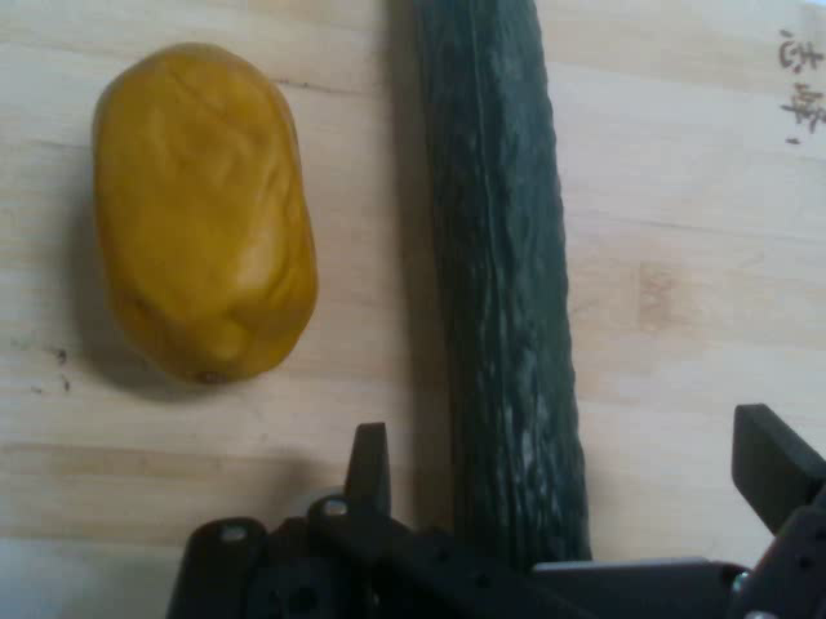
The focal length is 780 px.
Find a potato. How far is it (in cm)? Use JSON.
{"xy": [201, 214], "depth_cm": 17.7}
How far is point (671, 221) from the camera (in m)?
0.265
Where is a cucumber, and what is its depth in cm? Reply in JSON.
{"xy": [497, 259], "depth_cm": 20.7}
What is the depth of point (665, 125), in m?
0.275
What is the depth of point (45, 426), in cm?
20.8
